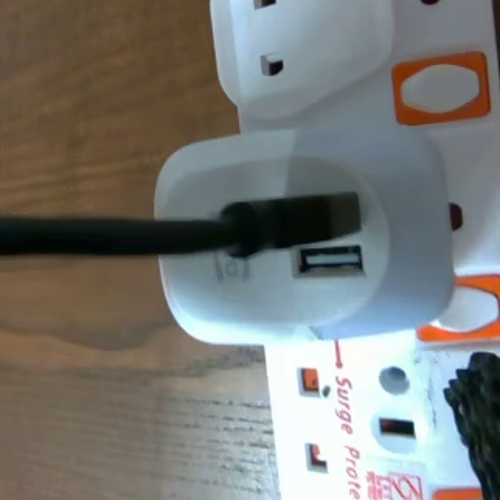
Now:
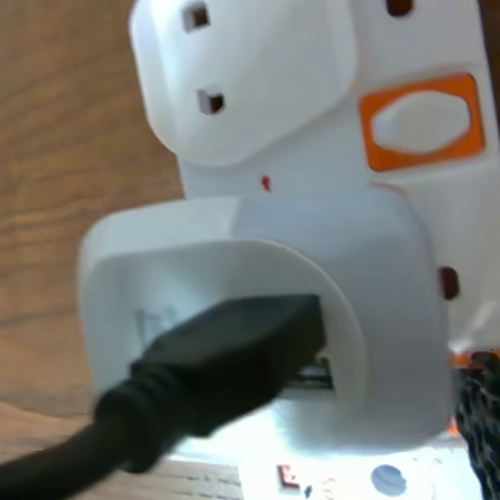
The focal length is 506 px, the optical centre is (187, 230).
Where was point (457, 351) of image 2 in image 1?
[457, 273]
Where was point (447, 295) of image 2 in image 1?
[453, 226]
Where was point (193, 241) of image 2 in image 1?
[261, 159]
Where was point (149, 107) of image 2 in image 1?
[219, 68]
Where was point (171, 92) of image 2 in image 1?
[239, 56]
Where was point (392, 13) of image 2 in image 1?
[424, 1]
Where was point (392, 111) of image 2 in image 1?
[418, 78]
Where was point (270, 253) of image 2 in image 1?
[322, 166]
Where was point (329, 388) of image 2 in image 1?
[360, 270]
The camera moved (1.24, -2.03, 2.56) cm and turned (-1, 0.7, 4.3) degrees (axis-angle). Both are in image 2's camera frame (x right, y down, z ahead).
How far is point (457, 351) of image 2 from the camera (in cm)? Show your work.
In image 1: (457, 273)
Lens distortion: small
With the camera's turn undone = (457, 273) rotated by (1, -0.7, -4.3) degrees = (451, 244)
Shift in y = 244 − 351 = -107 px
Pixels from centre = 244 − 230 = 14 px
Depth = (focal length × move down − pixels from centre × move ahead) / shift = (506 × (-2.03) − 14 × 2.56) / (-107) = (-1027.18 − 35.84) / (-107) = -1063.02 / (-107) = 9.9 cm
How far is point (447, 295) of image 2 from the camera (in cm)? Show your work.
In image 1: (453, 226)
Lens distortion: small
With the camera's turn undone = (453, 226) rotated by (1, -0.7, -4.3) degrees = (444, 198)
Shift in y = 198 − 295 = -97 px
Pixels from centre = 198 − 230 = -32 px
Depth = (focal length × move down − pixels from centre × move ahead) / shift = (506 × (-2.03) − (-32) × 2.56) / (-97) = (-1027.18 − (-81.92)) / (-97) = -945.26 / (-97) = 9.7 cm
